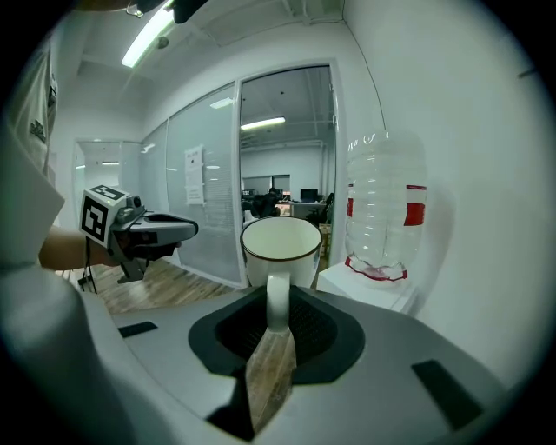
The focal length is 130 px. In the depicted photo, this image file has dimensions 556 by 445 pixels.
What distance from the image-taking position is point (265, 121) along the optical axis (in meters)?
2.73

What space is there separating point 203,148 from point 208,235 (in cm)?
100.4

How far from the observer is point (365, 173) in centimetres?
31.5

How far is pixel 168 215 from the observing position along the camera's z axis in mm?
195

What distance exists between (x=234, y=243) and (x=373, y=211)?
1.30m

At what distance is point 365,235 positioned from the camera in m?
0.35

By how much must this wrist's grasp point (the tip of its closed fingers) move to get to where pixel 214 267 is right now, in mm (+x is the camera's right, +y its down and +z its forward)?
(-837, 539, 1461)

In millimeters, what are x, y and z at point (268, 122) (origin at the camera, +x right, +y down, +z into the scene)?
(-244, -2421, 2745)

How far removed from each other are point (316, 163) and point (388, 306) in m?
4.60

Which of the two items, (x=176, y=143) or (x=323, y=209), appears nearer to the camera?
(x=176, y=143)

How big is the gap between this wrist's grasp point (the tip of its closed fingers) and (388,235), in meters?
0.36

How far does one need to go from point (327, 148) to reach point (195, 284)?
4.92 meters

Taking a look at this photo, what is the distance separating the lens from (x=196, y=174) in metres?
1.31

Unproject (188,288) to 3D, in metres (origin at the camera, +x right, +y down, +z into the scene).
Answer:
(-1.152, 0.860, 1.389)

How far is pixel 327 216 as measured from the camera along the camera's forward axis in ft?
11.89

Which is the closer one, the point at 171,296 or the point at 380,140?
the point at 380,140

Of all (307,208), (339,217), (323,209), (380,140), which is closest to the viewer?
(380,140)

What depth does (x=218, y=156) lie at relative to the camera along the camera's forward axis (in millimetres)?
1185

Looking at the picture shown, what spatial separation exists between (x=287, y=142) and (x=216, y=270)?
14.384ft

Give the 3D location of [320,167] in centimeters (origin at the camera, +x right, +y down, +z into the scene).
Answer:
(139.7, -185.3, 417.6)

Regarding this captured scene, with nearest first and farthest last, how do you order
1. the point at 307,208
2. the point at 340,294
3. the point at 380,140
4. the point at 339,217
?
the point at 380,140 < the point at 340,294 < the point at 339,217 < the point at 307,208

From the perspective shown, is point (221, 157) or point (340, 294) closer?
point (340, 294)

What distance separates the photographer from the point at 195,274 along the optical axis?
1703 millimetres

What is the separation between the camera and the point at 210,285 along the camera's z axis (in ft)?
4.93

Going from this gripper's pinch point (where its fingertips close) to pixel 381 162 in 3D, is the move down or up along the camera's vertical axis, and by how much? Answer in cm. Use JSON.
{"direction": "up", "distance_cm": 20.5}

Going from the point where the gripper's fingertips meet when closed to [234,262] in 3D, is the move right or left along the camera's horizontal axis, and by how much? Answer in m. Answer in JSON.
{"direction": "left", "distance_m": 0.494}

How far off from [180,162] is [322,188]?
13.278 ft
